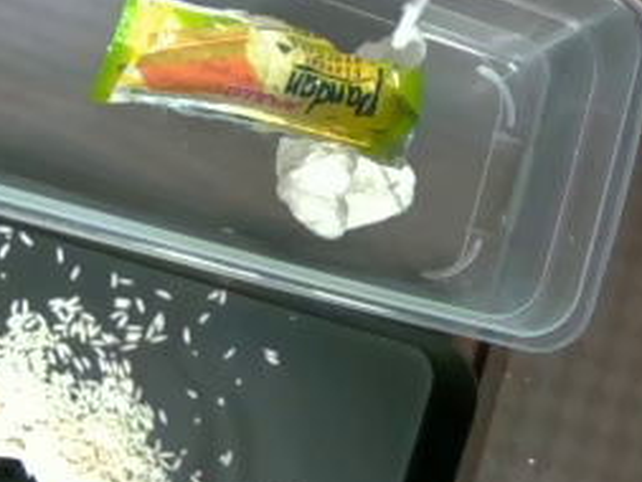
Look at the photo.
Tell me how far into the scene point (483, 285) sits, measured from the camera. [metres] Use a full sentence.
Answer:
Point (483, 285) is at a depth of 0.364 m.
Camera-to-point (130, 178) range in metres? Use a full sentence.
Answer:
From where the picture was taken, point (130, 178) is about 0.368 m away.
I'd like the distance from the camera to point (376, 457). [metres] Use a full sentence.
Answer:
The range from the camera to point (376, 457) is 0.378 m.
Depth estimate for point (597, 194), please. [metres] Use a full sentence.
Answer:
The camera depth at point (597, 194) is 0.288 m.
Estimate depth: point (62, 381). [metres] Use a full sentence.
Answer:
The distance between the lens and point (62, 381) is 0.365 m.
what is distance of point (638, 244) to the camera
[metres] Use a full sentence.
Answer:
From the lens, point (638, 244) is about 0.387 m away.
